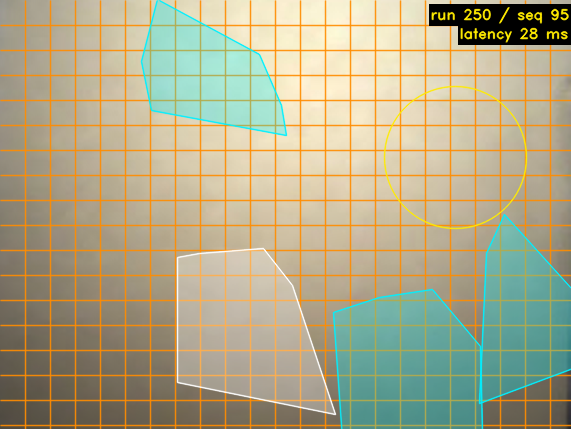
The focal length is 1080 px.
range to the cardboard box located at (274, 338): 8 centimetres
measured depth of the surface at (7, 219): 9 centimetres
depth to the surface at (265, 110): 9 centimetres
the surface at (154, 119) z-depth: 9 centimetres
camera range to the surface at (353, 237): 9 centimetres
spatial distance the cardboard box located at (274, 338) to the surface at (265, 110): 2 centimetres
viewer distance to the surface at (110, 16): 9 centimetres
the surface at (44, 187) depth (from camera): 9 centimetres
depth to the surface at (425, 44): 9 centimetres
